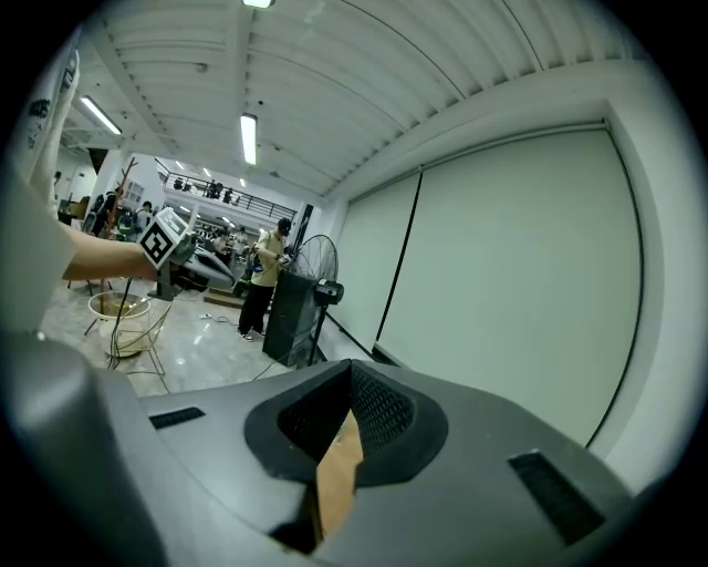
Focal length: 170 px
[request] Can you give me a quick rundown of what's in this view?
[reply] A fisheye view of a large indoor workspace with a gray gripper in the foreground holding something flat and tan. Someone in a yellow top and dark pants stands near a black fan, and an arm reaches in from the left beside a device with a black-and-white marker. Pale blinds cover the right side, and more people and equipment are in the background.
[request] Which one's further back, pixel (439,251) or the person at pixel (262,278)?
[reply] the person at pixel (262,278)
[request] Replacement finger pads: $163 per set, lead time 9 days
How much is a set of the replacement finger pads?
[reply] A set costs $163.
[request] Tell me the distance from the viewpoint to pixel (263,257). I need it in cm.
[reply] 199 cm
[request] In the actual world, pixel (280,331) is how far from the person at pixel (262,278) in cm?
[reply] 76 cm
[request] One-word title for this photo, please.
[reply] Workshop
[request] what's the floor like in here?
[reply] It's a shiny, light gray floor.
